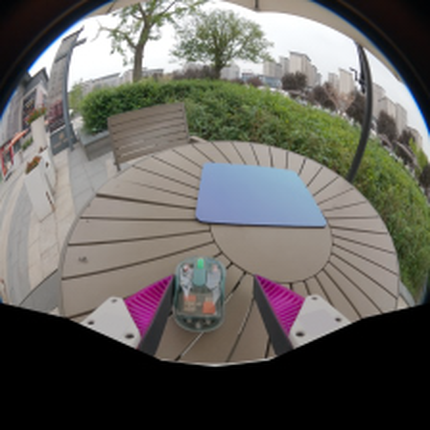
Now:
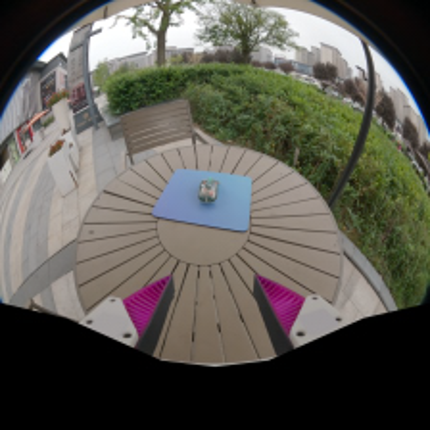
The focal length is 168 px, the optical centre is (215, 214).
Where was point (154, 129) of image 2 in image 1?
[146, 133]
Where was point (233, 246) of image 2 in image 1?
[324, 245]
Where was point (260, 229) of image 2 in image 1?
[334, 222]
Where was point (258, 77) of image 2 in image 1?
[236, 90]
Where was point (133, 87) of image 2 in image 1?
[111, 102]
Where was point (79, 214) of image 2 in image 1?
[58, 240]
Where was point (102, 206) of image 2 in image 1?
[97, 216]
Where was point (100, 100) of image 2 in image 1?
[74, 122]
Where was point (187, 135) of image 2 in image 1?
[182, 142]
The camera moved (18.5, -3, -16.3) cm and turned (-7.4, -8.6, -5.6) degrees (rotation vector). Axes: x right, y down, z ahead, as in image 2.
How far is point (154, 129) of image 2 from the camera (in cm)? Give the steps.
Same point in image 1: (146, 133)
Lens distortion: too large to triangulate
Estimated depth ~ 95.3 cm
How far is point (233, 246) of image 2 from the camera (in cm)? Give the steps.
Same point in image 1: (324, 245)
Lens distortion: too large to triangulate
Estimated depth ~ 38.9 cm
